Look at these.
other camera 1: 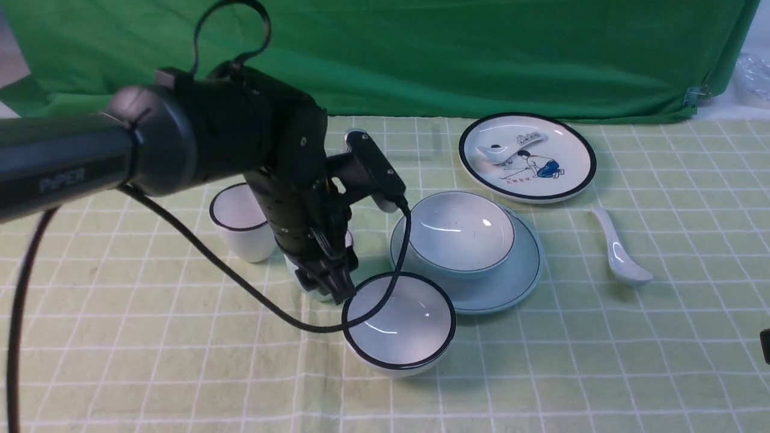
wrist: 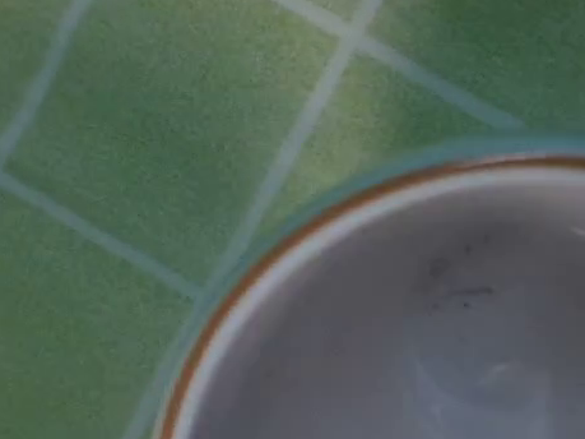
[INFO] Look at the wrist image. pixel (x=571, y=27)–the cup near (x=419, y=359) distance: 5 cm
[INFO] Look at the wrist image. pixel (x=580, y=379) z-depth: 16 cm
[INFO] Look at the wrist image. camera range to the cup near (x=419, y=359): 16 cm
